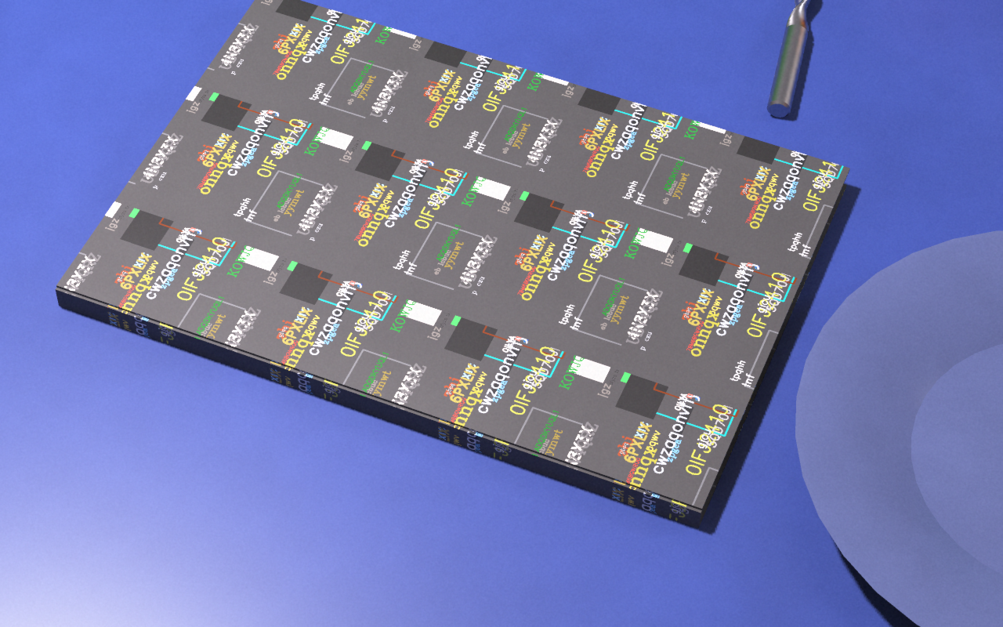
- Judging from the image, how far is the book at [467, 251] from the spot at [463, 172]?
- 3.6 centimeters
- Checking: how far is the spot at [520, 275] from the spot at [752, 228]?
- 8.4 centimeters
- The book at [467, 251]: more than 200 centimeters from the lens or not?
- No
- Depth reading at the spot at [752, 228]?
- 80.8 centimeters
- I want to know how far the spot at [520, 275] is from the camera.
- 79.4 centimeters
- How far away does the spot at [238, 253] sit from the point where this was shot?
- 79.8 centimeters
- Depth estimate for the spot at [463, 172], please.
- 82.3 centimeters
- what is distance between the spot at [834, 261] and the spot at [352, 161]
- 17.4 centimeters
